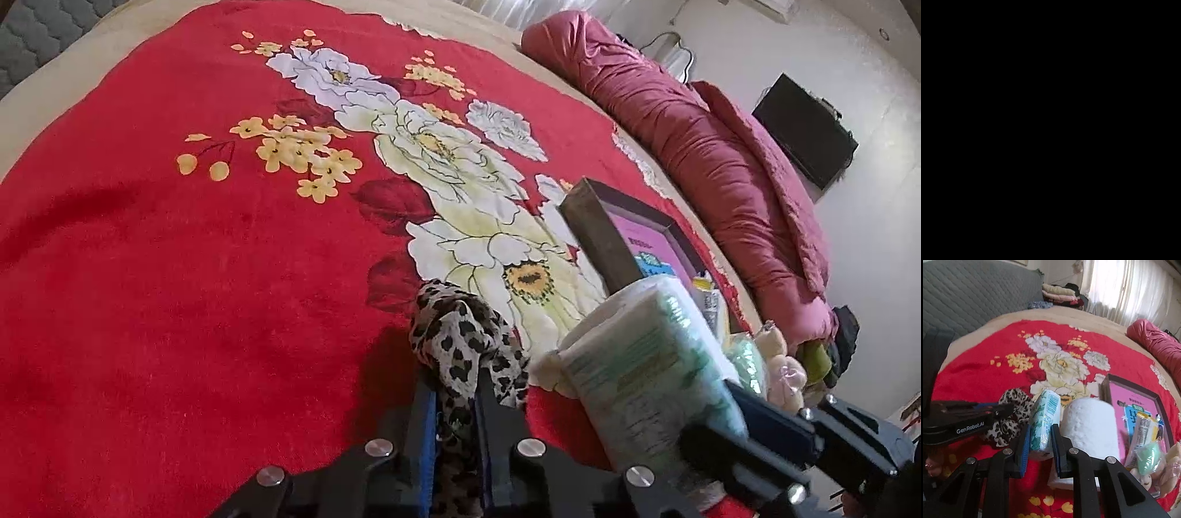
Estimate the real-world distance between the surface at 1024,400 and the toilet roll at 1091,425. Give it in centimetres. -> 10.9cm
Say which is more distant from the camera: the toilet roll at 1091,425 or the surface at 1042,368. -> the surface at 1042,368
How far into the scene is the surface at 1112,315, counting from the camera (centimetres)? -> 210.2cm
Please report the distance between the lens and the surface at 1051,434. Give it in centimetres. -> 11.1cm
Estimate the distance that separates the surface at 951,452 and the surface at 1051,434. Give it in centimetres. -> 18.4cm
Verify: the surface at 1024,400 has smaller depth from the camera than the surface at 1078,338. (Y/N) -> Y
